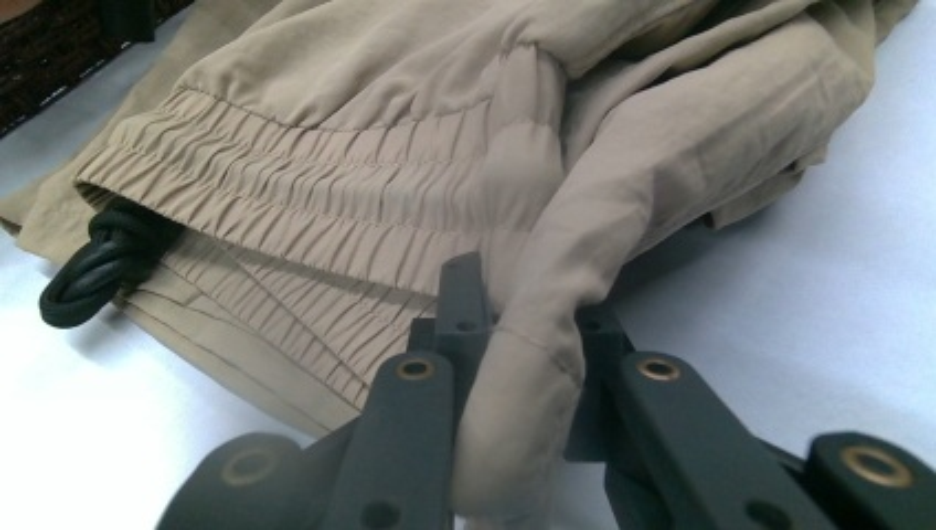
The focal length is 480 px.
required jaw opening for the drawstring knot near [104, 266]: 0.022 m
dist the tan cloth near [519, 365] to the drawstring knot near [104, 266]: 0.178 m
